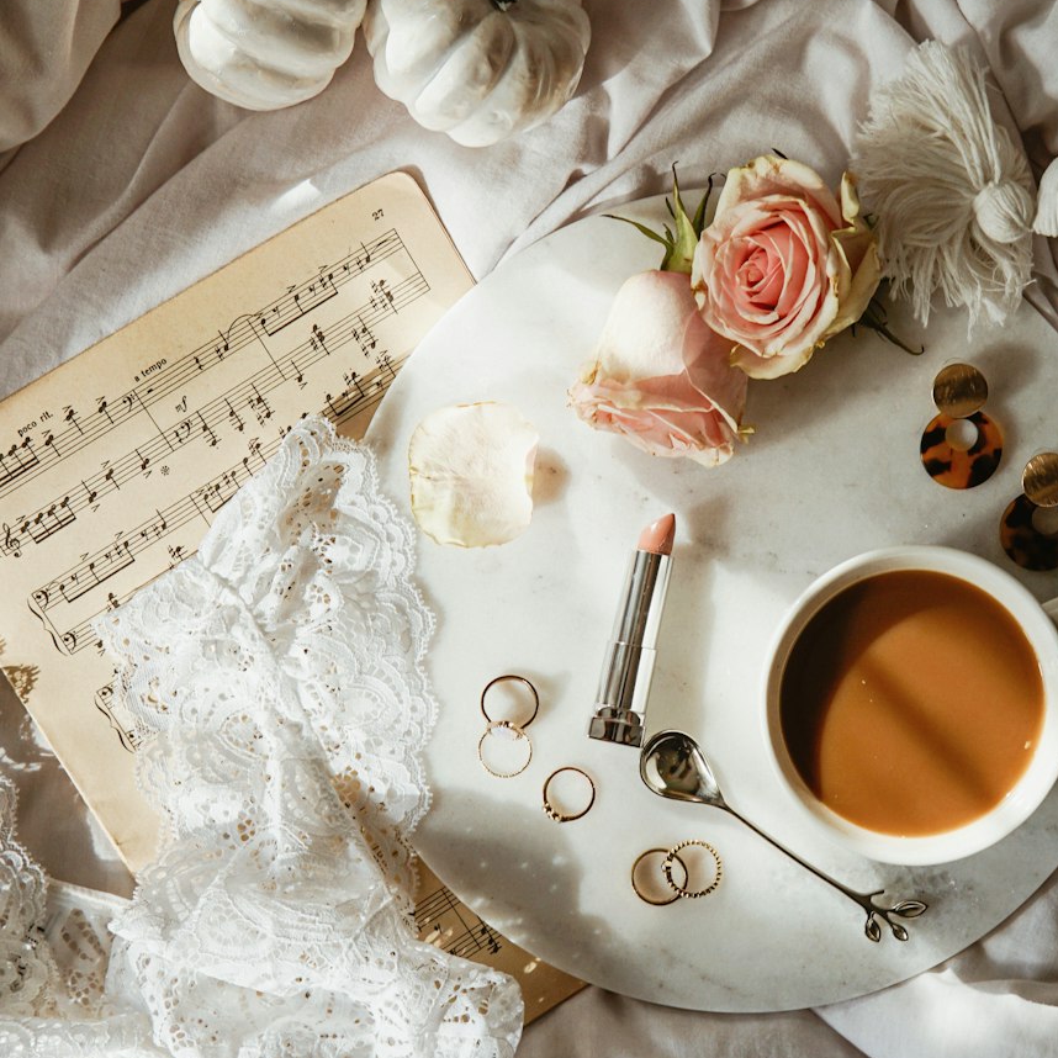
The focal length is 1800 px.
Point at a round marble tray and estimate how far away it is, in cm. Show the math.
Position in the image: (729, 629)
Edge pixels: (629, 989), (840, 340)
Span in the image = sqrt((840 - 629)**2 + (989 - 340)**2) = 682 px
Real span ~ 24.1 cm
Distance = focal length * real span / span in the image = 1800 * 24.1 / 682 = 63.6 cm
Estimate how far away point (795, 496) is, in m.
0.635
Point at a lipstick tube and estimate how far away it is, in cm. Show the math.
Position in the image: (634, 638)
Edge pixels: (613, 741), (666, 514)
Span in the image = sqrt((666 - 613)**2 + (741 - 514)**2) = 233 px
Real span ~ 7.9 cm
Distance = focal length * real span / span in the image = 1800 * 7.9 / 233 = 61.0 cm
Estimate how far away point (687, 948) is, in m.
0.630
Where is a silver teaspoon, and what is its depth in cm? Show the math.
Position in the image: (701, 786)
Edge pixels: (645, 745), (904, 930)
Span in the image = sqrt((904 - 645)**2 + (930 - 745)**2) = 318 px
Real span ~ 10.9 cm
Distance = focal length * real span / span in the image = 1800 * 10.9 / 318 = 61.7 cm
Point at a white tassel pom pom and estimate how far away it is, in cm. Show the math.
Position in the image: (945, 186)
Edge pixels: (915, 49), (974, 319)
Span in the image = sqrt((974 - 915)**2 + (319 - 49)**2) = 276 px
Real span ~ 9.5 cm
Distance = focal length * real span / span in the image = 1800 * 9.5 / 276 = 62.0 cm
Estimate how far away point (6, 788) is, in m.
0.663
